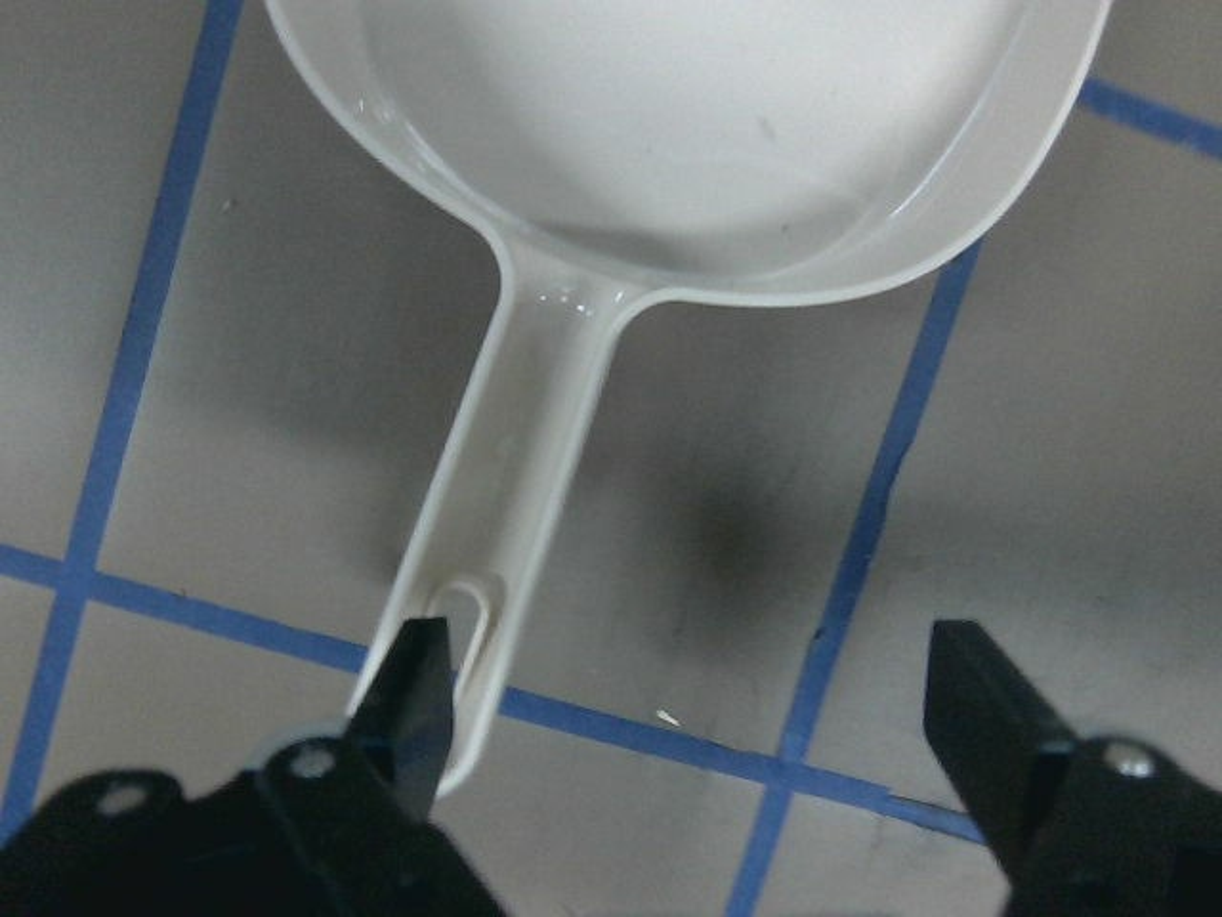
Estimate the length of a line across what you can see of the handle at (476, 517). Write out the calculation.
True size ≈ 3.1 cm
Endpoints: (426, 499), (548, 544)
Size in pixels = √((548 − 426)² + (544 − 499)²) = 130 px
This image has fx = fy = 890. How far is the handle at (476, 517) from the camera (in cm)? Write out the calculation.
Depth = focal length × true size ÷ size in pixels = 890 × 3.1 ÷ 130 = 21.2 cm
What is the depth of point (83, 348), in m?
0.243
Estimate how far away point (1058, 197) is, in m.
0.248
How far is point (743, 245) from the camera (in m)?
0.241
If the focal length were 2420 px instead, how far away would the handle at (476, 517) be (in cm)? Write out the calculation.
Depth = focal length × true size ÷ size in pixels = 2420 × 3.1 ÷ 130 = 57.7 cm
